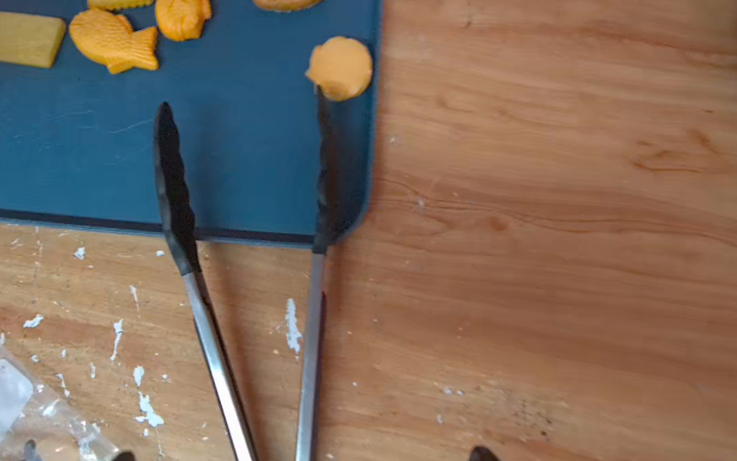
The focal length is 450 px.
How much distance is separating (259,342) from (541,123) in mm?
222

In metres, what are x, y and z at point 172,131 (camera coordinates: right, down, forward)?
(-0.116, -0.054, 0.252)

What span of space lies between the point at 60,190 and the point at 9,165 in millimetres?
41

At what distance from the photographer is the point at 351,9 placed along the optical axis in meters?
0.317

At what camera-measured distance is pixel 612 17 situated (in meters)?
0.341

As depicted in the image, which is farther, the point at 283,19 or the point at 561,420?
the point at 283,19

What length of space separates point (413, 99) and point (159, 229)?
0.183 m

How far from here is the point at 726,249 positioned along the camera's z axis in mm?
299

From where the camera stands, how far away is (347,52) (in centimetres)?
28.7

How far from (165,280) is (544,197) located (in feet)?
0.778

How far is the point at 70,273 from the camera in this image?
255mm

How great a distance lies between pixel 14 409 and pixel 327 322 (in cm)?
18.1

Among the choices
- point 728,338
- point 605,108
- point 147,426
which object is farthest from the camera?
point 605,108

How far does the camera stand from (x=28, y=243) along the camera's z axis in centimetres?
25.7

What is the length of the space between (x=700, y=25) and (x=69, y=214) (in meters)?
0.439

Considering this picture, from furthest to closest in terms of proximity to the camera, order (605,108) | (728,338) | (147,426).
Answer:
1. (605,108)
2. (728,338)
3. (147,426)

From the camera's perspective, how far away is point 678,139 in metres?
0.318

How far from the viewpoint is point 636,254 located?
0.961ft

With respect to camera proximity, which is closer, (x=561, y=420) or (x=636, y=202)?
(x=561, y=420)

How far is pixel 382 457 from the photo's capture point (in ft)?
0.811

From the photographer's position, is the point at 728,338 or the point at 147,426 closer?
the point at 147,426

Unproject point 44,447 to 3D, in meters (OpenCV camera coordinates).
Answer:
(-0.178, 0.111, 0.228)

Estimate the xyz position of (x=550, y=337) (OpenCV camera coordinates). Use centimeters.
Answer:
(10.0, 5.5, 27.4)
